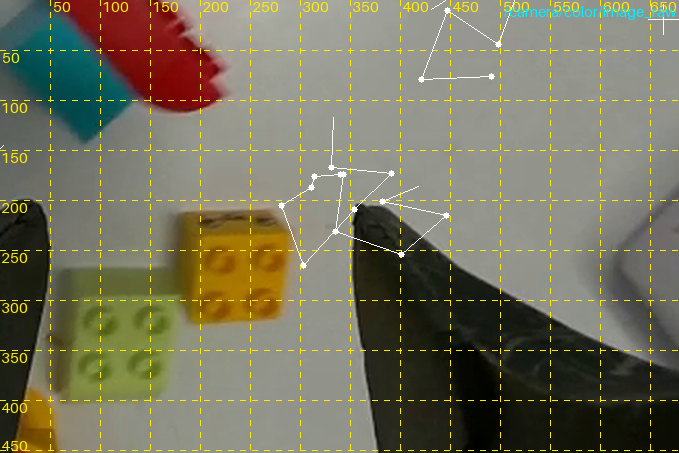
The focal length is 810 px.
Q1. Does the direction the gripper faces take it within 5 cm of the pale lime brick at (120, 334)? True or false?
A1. False.

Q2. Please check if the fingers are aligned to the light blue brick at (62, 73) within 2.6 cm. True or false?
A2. False.

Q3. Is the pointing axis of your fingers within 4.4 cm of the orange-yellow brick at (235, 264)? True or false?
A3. False.

